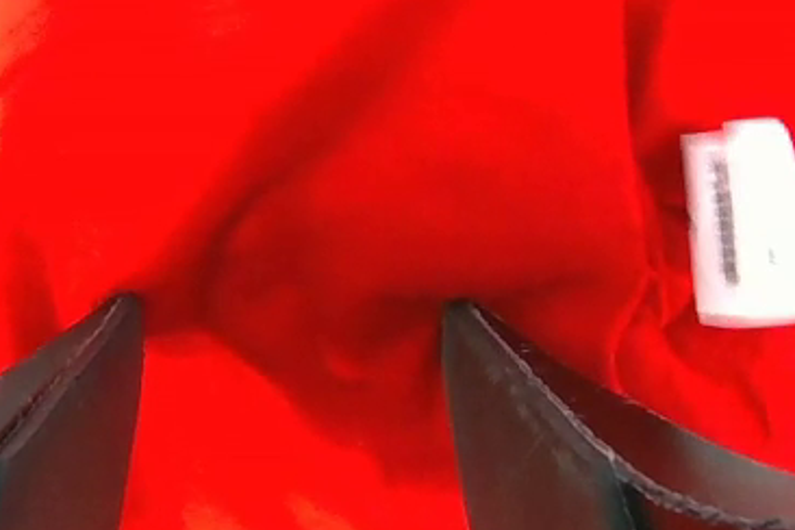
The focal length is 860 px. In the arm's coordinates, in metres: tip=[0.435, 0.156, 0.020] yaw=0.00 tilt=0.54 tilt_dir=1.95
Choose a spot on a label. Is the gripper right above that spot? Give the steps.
Label: pixel (765, 268)
Going straight down, the gripper lands at: (289, 318)
Gap right in the image ≈ 0.072 m
Gap up in the image ≈ 0.020 m
Image right, in the arm's axes = (cos(yaw), sin(yaw)) = (cos(0.00), sin(0.00)) = (1.000, 0.000)
Image up, in the arm's axes = (-sin(yaw), cos(yaw)) = (0.000, 1.000)
Move = gap right × image right + gap up × image up = 0.072 × (1.000, 0.000) + 0.020 × (0.000, 1.000) = (0.072, 0.020) m
Goal = tip + move = (0.435, 0.156) + (0.072, 0.020) = (0.507, 0.176) m
Length of the move = √(0.072² + 0.020²) = 0.075 m
Lined up (within 0.02 m)? 0.075 ≥ 0.02, so no
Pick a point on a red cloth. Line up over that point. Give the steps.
Red cloth: pixel (303, 11)
Going straight down, the gripper lands at: (289, 318)
Gap right in the image ≈ 0.003 m
Gap up in the image ≈ 0.054 m
Image right, in the arm's axes = (cos(yaw), sin(yaw)) = (cos(0.00), sin(0.00)) = (1.000, 0.000)
Image up, in the arm's axes = (-sin(yaw), cos(yaw)) = (0.000, 1.000)
Move = gap right × image right + gap up × image up = 0.003 × (1.000, 0.000) + 0.054 × (0.000, 1.000) = (0.003, 0.054) m
Goal = tip + move = (0.435, 0.156) + (0.003, 0.054) = (0.438, 0.210) m
Length of the move = √(0.003² + 0.054²) = 0.054 m
Lined up before moving (within 0.02 m)? 0.054 ≥ 0.02, so no
